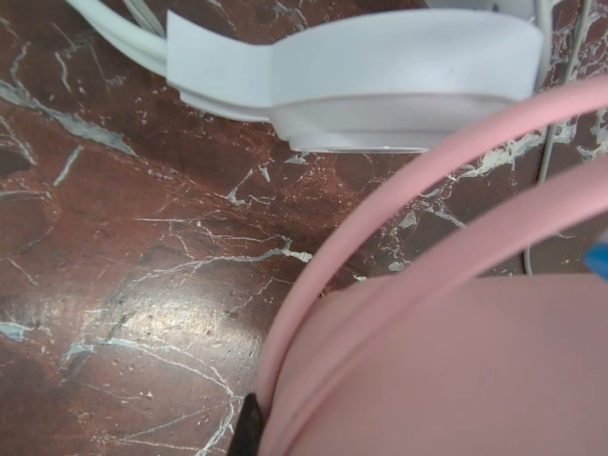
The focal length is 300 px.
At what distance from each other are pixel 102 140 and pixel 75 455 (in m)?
0.176

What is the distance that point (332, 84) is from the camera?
8.7 centimetres

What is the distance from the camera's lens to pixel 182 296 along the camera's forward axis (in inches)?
6.69

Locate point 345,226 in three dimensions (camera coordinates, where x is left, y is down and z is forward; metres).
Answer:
(-0.008, 0.000, 0.068)

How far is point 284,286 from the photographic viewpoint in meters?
0.196

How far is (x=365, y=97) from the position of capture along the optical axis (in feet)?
0.279

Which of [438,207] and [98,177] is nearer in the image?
[98,177]

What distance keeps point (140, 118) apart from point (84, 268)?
7.8 cm

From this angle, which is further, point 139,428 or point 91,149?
point 139,428

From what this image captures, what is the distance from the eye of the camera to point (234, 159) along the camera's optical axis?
0.163 meters

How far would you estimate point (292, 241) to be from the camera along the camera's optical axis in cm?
19.0

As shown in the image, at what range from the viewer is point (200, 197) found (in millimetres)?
160

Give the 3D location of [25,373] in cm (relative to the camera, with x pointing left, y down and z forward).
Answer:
(15.0, 7.3, 14.5)

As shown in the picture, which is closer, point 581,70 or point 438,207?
point 438,207

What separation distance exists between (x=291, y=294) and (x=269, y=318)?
129mm

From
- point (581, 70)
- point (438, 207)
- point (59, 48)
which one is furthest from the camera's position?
point (581, 70)

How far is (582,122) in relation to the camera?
10.53 inches

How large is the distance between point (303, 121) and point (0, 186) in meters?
0.140

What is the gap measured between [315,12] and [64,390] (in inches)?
9.34

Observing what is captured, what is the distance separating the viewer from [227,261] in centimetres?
17.6

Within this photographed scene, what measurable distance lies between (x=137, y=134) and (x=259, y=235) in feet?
0.269

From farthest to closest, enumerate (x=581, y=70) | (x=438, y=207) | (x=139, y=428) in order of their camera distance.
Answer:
(x=581, y=70) > (x=438, y=207) > (x=139, y=428)

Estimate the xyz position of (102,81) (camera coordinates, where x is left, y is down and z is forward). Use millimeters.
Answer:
(93, -63, 130)
